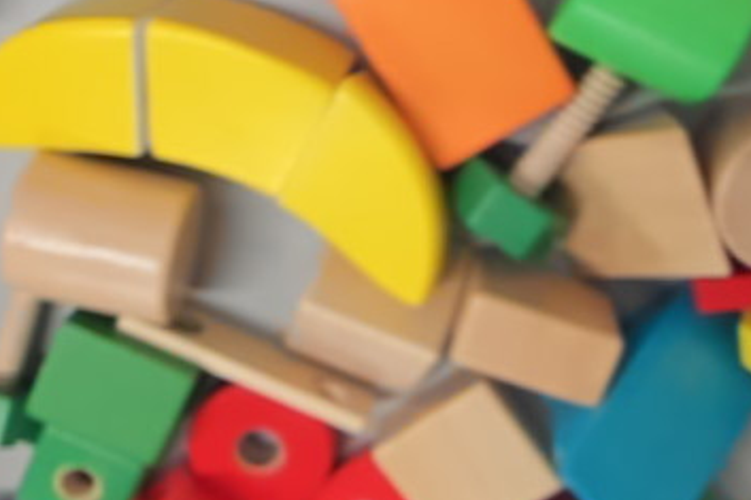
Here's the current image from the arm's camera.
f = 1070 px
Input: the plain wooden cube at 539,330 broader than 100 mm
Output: No.
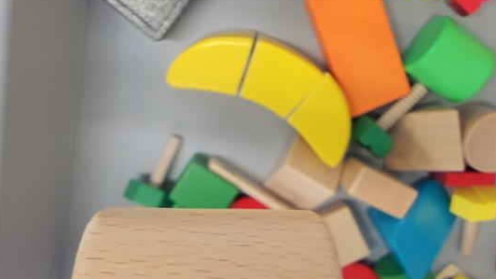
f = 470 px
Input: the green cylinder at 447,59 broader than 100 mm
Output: No.
